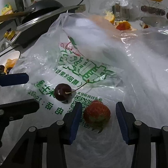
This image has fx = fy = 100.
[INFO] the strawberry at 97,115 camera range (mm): 101
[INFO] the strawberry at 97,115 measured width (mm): 30
